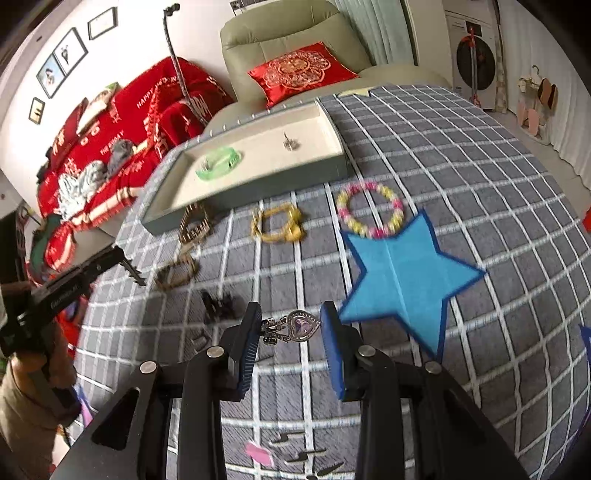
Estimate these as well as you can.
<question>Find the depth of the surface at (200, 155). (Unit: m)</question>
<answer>Somewhere near 0.412 meters.</answer>
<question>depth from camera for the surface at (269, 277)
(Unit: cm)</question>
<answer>I'd say 20.0 centimeters.</answer>
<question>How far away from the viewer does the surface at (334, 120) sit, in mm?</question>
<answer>Depth: 338 millimeters.</answer>
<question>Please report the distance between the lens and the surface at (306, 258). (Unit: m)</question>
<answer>About 0.199 meters.</answer>
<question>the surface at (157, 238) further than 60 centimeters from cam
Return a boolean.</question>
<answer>false</answer>
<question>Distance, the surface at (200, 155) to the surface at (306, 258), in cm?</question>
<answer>approx 35.5 centimeters</answer>
